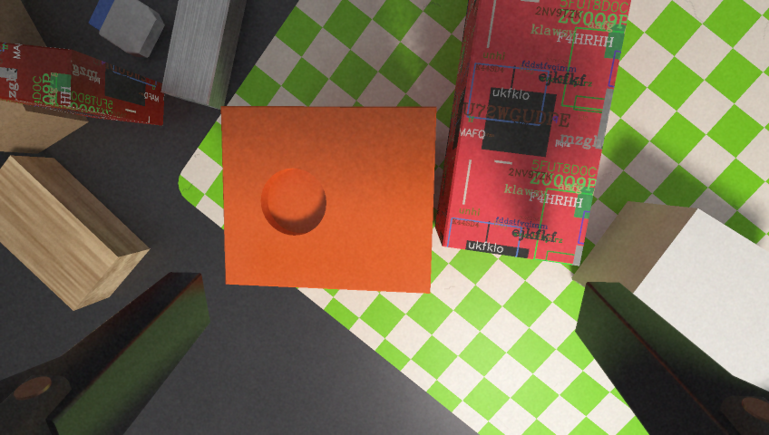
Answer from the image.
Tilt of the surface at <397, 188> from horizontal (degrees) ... 0
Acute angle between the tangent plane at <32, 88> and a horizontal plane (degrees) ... 0
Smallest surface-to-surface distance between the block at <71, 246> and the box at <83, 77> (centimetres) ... 4
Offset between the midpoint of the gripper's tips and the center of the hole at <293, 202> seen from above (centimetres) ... 4
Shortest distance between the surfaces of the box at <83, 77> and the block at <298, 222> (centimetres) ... 8
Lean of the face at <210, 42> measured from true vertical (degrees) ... 90
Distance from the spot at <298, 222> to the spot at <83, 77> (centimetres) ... 12
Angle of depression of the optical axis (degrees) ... 82
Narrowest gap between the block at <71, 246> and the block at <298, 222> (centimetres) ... 9
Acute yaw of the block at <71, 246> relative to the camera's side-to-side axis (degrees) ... 43
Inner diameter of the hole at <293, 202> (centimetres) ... 2
